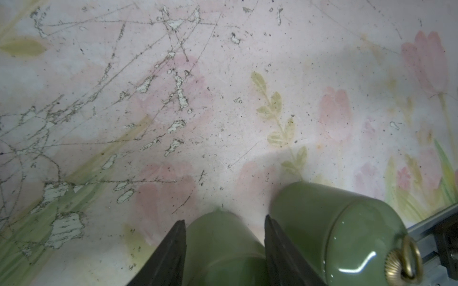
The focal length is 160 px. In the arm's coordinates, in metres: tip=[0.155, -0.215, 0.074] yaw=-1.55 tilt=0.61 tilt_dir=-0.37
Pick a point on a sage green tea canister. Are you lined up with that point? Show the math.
Sage green tea canister: pixel (347, 232)
Where the gripper would land, going straight down: (209, 199)
Offset right in the picture ≈ 0.077 m
Offset up in the picture ≈ -0.006 m
Picture right, in the arm's axes = (cos(yaw), sin(yaw)) = (cos(-1.55), sin(-1.55)) = (0.021, -1.000)
Picture up, in the arm's axes = (-sin(yaw), cos(yaw)) = (1.000, 0.021)
Move = offset right · picture right + offset up · picture up = 0.077 · (0.021, -1.000) + (-0.006) · (1.000, 0.021) = (-0.004, -0.077) m
New position = tip + move = (0.155, -0.215) + (-0.004, -0.077) = (0.151, -0.292) m
Distance to move = √((-0.004)² + (-0.077)²) = 0.077 m
Lined up (within 0.02 m)? 0.077 ≥ 0.02, so no
